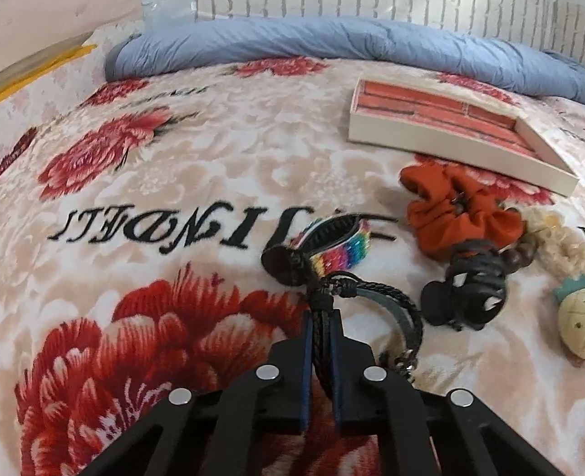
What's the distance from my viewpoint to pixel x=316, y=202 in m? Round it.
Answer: Looks like 0.23 meters.
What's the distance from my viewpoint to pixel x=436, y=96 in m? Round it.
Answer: Looks like 0.42 meters.
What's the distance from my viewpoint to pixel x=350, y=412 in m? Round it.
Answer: Looks like 0.06 meters.
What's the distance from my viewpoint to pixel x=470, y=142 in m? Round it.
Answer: Looks like 0.26 meters.
